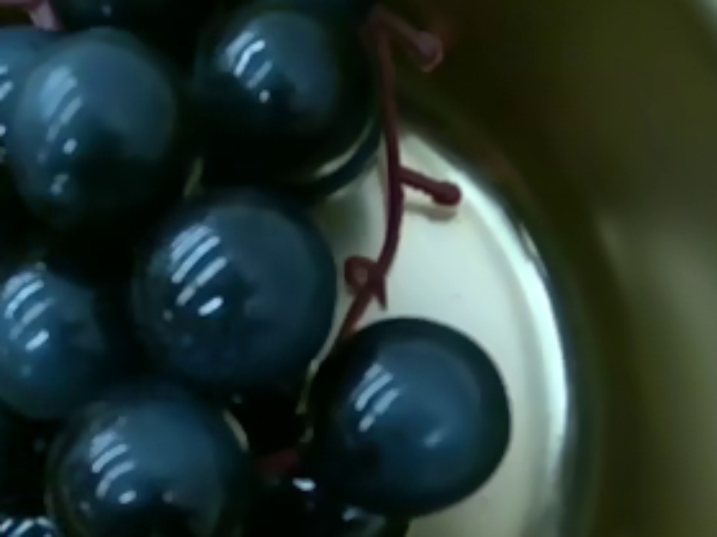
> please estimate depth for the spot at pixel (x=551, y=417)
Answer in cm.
15.0
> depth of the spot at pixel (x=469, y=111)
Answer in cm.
15.1
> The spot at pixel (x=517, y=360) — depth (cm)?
15.2
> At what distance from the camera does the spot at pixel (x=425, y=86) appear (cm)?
15.3
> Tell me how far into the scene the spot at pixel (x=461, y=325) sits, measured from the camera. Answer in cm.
15.3
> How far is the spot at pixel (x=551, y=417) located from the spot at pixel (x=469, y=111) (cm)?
4.7
